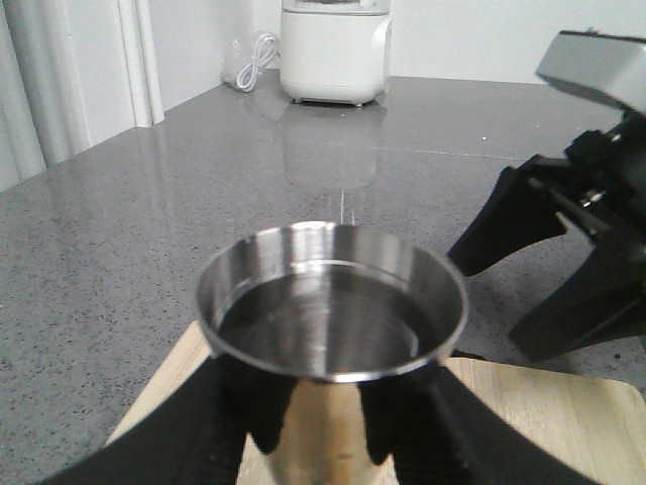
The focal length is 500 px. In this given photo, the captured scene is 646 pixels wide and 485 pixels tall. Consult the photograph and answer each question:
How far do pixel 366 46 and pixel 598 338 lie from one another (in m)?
0.764

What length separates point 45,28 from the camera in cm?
60.4

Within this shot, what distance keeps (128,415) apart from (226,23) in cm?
97.9

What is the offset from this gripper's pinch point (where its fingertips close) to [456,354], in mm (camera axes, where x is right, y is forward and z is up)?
(89, 218, -55)

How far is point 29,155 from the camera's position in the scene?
0.606 meters

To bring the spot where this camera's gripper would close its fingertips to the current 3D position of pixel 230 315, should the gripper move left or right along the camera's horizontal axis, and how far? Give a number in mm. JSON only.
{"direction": "left", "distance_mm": 18}

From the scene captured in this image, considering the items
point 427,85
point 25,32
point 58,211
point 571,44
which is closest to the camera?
point 571,44

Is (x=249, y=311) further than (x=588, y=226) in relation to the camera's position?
No

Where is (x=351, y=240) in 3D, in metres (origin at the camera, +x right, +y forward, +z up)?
(0.006, 0.106, -0.004)

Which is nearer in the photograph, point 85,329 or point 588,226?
point 588,226

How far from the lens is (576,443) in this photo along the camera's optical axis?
0.257m

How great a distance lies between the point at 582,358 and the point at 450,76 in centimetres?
102.8

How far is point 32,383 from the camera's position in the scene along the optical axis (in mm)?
306

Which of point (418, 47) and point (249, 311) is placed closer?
point (249, 311)

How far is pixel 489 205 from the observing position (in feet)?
1.040

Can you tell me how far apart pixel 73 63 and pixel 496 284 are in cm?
58.5

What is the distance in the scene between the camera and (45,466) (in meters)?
0.256

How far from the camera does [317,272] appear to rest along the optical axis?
0.356 ft

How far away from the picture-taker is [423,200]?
57.8 centimetres

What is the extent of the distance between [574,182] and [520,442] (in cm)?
25.4

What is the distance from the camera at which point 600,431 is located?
263 millimetres

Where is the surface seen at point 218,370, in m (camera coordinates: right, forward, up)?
(-0.019, 0.090, -0.026)

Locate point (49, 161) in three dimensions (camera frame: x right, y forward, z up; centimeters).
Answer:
(-35.4, 64.9, 7.9)

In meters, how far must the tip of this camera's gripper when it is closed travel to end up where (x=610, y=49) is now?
0.196

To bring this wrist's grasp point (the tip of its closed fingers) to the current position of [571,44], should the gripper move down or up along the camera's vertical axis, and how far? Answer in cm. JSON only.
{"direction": "up", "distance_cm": 11.5}

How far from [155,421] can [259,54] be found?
42.08 inches

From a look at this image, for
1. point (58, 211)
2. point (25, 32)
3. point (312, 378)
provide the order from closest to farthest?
point (312, 378)
point (58, 211)
point (25, 32)
